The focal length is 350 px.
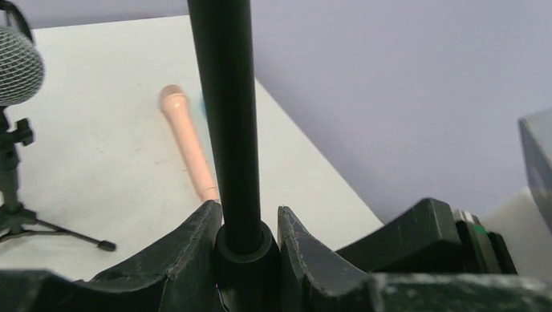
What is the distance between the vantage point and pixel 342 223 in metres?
0.691

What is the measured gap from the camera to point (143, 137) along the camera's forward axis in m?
0.579

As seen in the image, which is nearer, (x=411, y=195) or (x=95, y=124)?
(x=95, y=124)

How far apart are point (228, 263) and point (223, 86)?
5.9 cm

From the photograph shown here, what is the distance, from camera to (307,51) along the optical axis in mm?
779

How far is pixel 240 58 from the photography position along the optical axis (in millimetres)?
69

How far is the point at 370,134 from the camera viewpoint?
75.4cm

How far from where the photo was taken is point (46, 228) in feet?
1.399

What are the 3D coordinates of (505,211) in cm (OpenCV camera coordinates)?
(8.6, 2.1, 13.2)

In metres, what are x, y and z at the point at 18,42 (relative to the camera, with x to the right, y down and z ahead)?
(-0.166, -0.073, 0.219)

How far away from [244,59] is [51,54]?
65.9 cm

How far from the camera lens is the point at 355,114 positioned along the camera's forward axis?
758mm

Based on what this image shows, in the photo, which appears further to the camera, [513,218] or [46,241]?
[46,241]

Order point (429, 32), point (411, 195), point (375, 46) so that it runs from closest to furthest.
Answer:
point (429, 32) → point (375, 46) → point (411, 195)

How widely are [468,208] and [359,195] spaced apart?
8.91 inches

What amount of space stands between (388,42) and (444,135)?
202 mm

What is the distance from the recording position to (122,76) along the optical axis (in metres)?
0.633

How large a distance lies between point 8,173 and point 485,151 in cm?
69.9

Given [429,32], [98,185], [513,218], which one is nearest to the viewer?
[513,218]

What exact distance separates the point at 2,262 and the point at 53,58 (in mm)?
357

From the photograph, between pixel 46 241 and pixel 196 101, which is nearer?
pixel 46 241

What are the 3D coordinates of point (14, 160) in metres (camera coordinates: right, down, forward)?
(-0.228, 0.003, 0.291)

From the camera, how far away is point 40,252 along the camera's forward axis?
0.407 metres
